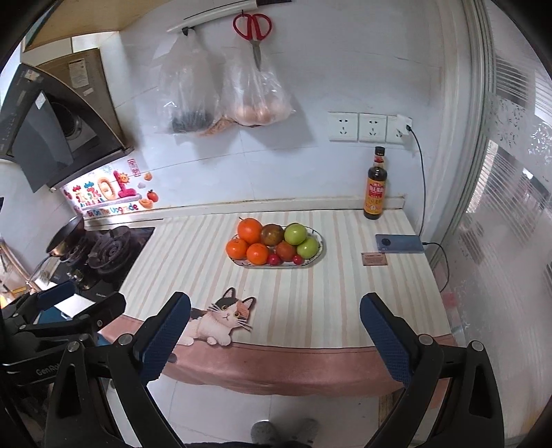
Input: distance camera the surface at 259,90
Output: ~42.0 centimeters
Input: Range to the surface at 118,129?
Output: ~55.5 centimeters
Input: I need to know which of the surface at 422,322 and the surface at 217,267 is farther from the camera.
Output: The surface at 217,267
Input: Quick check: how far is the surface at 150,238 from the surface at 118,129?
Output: ~46.1 centimeters
